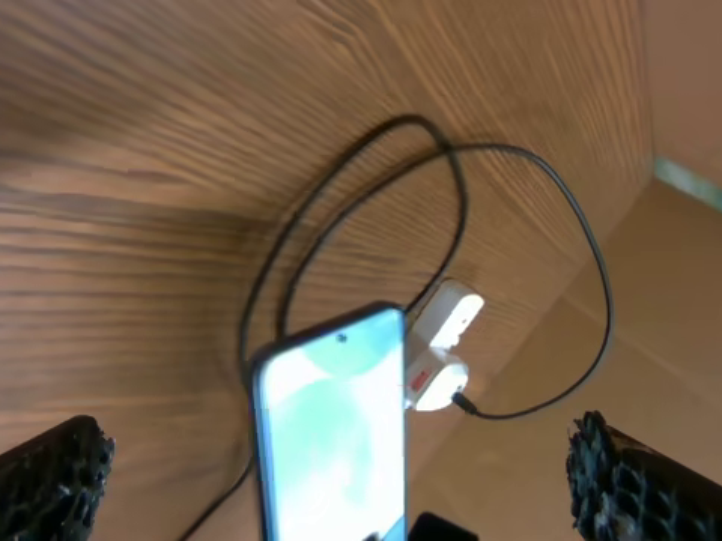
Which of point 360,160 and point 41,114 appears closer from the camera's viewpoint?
point 41,114

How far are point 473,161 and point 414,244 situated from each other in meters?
0.071

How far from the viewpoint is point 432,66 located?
25.9cm

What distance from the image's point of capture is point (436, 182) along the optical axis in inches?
12.94

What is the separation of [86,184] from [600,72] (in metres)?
0.395

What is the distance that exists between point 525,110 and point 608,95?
137 mm

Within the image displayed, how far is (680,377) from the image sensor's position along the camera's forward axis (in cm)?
66.3

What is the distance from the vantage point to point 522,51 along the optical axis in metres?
0.307

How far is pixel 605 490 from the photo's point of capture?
0.089 meters

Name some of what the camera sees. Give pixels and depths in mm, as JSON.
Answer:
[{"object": "socket", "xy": [438, 349], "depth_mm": 433}]

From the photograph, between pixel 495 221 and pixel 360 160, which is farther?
pixel 495 221

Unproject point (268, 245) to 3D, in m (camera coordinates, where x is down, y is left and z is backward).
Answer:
(-0.013, 0.048, -0.254)

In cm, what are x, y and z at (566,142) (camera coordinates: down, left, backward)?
(-11.3, -18.0, -43.3)

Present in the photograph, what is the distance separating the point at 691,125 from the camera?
0.517 m

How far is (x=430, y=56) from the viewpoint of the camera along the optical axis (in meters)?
0.254

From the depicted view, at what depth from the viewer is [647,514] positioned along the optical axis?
7.8 cm

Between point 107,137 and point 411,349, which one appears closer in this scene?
point 107,137

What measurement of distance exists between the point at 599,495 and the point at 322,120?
189 millimetres
